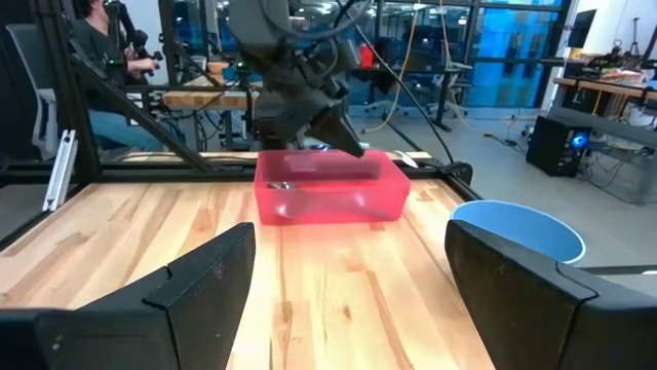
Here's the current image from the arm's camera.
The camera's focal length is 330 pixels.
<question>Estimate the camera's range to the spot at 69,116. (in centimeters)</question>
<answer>Along the camera's viewing axis, the spot at 69,116 is 59.7 cm out.</answer>
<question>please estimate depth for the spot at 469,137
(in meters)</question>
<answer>Measured from the camera, the spot at 469,137 is 4.164 m away.</answer>
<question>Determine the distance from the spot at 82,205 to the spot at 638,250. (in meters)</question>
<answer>Straight-line distance, the spot at 82,205 to the spot at 638,250: 2.727 m.</answer>
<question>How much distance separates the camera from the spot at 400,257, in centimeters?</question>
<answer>From the viewpoint of this photo, the spot at 400,257 is 47.0 cm away.</answer>
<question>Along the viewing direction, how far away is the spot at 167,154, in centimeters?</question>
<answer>Along the camera's viewing axis, the spot at 167,154 is 78.5 cm out.</answer>
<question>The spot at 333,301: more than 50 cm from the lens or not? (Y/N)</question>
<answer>N</answer>
